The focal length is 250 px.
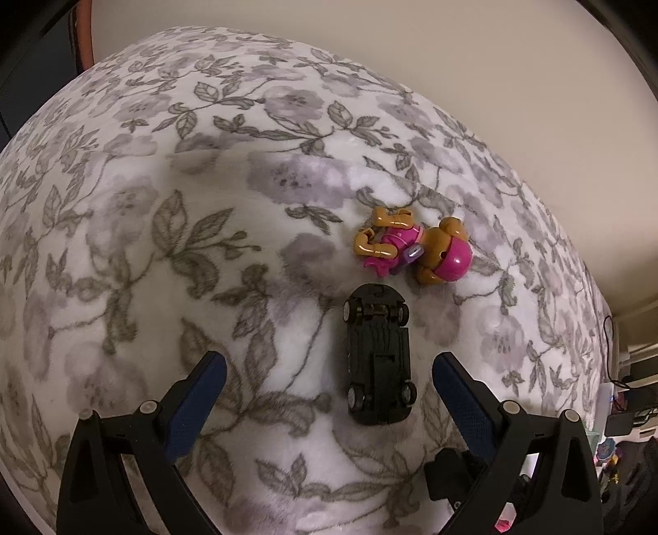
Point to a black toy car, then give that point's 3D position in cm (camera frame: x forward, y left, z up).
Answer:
(378, 354), at (12.1, -2.5, -3.5)

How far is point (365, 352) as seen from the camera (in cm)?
12.1

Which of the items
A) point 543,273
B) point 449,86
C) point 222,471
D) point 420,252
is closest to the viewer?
point 222,471

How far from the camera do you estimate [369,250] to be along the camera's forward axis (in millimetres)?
147

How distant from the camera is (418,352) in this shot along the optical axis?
0.502 feet

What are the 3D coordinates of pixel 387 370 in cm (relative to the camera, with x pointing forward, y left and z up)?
(11.8, -2.9, -4.3)

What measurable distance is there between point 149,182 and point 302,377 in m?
0.171

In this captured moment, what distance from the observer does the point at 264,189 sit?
0.162 m

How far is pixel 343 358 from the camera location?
140mm

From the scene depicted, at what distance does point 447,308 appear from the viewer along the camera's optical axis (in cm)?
17.0

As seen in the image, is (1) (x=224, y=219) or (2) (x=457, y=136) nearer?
(1) (x=224, y=219)

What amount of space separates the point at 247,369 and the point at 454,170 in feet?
0.881

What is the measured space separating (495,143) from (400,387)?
15.17 inches

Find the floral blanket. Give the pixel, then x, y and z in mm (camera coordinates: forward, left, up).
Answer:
(164,230), at (135, 104, 33)

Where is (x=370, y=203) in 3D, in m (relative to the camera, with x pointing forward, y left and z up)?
(0.179, -0.032, 0.059)

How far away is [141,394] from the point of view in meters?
0.102

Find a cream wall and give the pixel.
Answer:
(452,61)

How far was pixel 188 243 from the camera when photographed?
137 mm

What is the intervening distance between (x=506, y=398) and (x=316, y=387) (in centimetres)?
16.7

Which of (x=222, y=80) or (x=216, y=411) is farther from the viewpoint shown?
(x=222, y=80)
